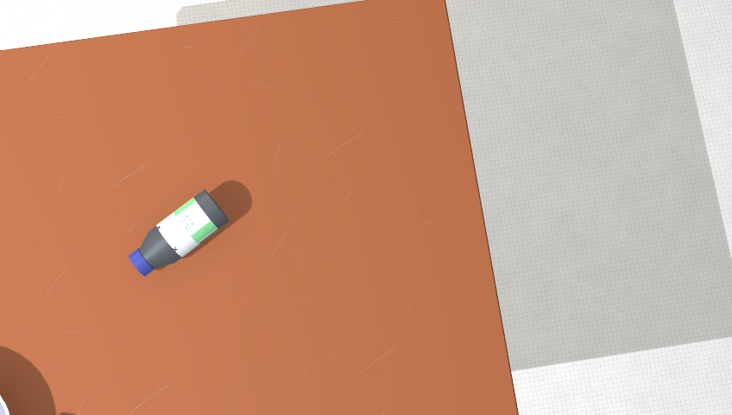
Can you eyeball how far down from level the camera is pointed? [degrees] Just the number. 81
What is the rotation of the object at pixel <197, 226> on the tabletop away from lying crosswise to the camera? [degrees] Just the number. 38
